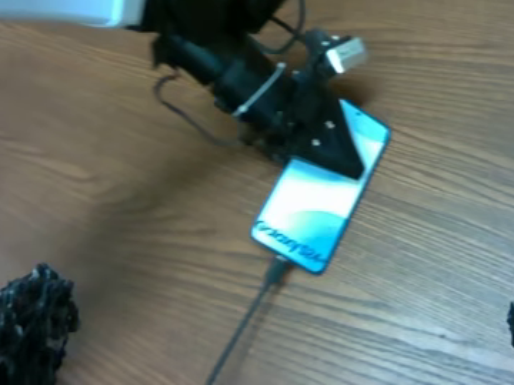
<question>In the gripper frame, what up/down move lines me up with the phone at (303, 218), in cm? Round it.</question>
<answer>19 centimeters down.</answer>
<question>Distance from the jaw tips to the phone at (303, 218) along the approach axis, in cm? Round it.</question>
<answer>~29 centimeters.</answer>
